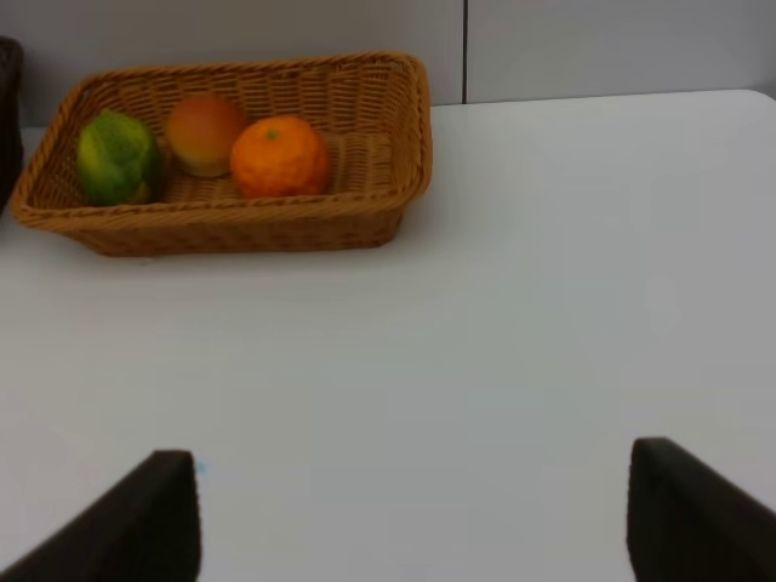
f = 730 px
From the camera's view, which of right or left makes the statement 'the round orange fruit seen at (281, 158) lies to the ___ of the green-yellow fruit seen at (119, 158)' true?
right
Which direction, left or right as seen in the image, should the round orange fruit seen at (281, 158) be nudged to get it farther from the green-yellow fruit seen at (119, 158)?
right
